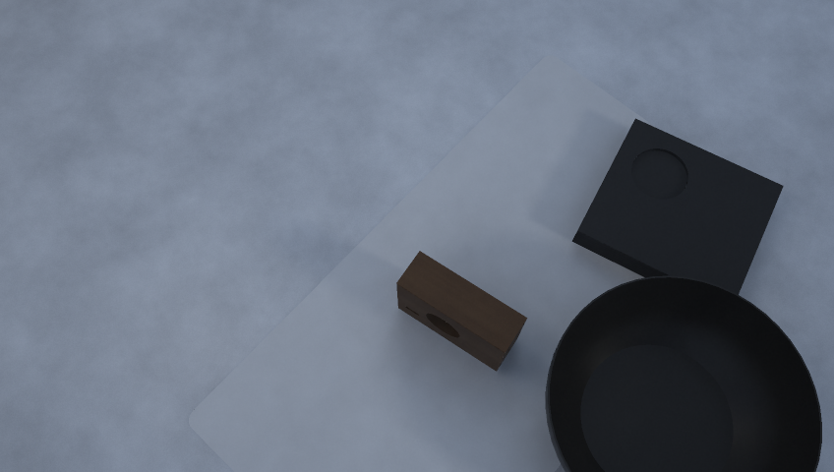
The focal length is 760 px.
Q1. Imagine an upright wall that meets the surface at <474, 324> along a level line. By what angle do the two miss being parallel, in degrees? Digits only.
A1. 89

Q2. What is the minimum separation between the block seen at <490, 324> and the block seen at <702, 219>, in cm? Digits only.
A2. 9.5

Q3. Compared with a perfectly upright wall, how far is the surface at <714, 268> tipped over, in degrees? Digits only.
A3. 90

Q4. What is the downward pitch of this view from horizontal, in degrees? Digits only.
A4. 68

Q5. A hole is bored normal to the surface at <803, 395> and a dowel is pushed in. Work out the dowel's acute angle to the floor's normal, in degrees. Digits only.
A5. 82

